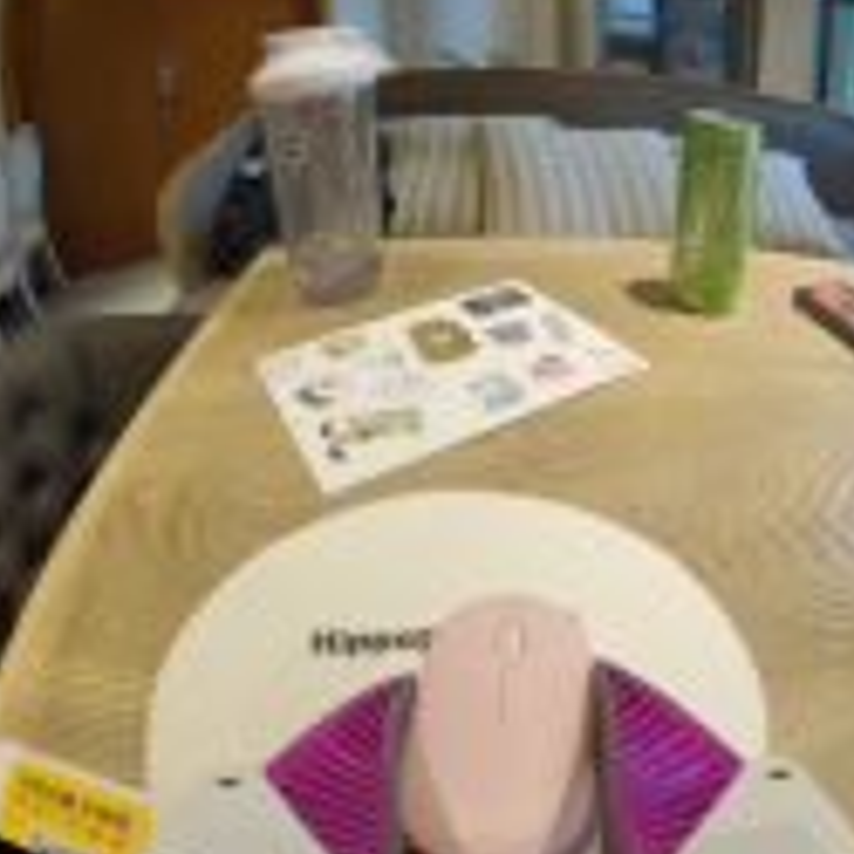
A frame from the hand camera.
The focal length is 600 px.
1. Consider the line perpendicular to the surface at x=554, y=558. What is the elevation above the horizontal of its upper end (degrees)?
89°
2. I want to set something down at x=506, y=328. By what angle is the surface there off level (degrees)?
1°
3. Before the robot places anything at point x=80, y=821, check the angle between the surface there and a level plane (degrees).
2°
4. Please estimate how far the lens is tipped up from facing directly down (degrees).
52°
